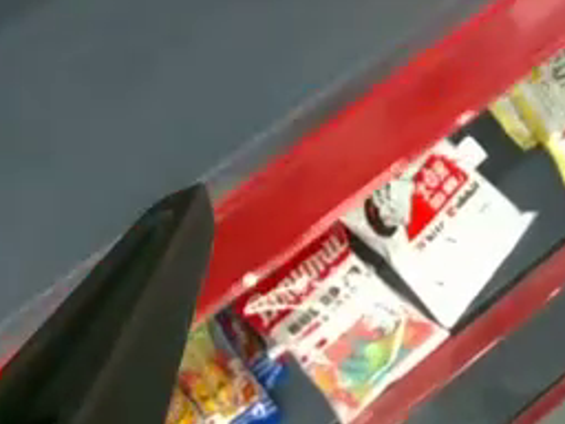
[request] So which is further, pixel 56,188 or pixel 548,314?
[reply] Pixel 548,314.
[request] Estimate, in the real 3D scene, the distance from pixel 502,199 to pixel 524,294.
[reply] 95 mm.
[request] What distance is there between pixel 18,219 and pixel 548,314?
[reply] 836 mm.
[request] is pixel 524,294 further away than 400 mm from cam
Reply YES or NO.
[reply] YES.
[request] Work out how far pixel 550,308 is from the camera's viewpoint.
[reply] 987 mm.
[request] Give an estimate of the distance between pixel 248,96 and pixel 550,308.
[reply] 807 mm.
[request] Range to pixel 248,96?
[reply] 311 mm.
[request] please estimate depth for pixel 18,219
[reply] 322 mm.
